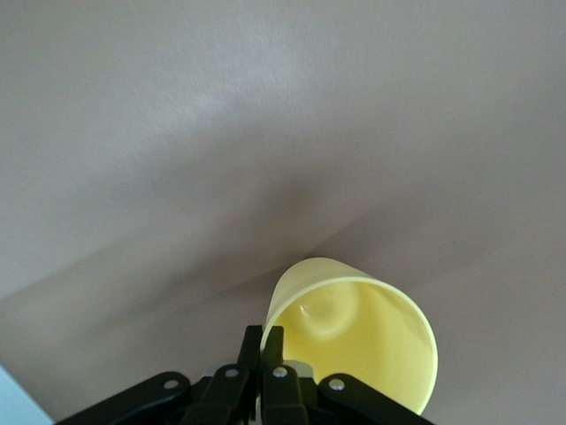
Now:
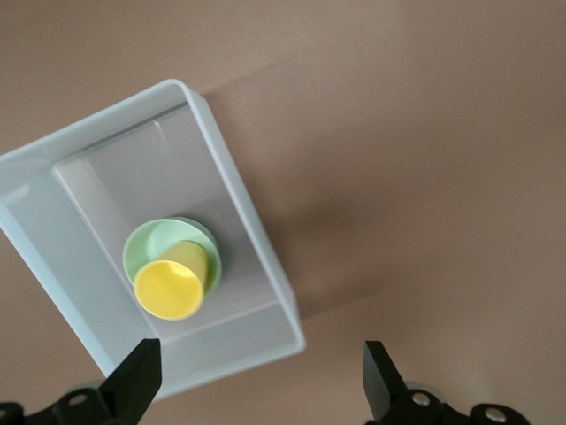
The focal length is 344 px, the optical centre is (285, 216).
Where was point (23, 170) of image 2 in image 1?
out of view
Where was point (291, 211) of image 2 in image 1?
out of view
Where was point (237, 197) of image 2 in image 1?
out of view
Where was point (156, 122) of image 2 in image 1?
out of view
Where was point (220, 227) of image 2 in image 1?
out of view
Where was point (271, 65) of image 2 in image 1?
[95, 260]
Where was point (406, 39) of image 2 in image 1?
[339, 190]
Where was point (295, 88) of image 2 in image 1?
[149, 292]
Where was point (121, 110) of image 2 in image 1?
out of view
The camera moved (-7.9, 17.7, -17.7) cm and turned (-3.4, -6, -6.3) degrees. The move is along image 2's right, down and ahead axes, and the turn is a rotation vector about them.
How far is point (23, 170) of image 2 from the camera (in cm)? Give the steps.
Same point in image 1: out of view, so can't triangulate
Depth by eye ~ 37.9 cm
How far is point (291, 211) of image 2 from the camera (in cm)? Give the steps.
Same point in image 1: out of view, so can't triangulate
Depth by eye ~ 44.9 cm
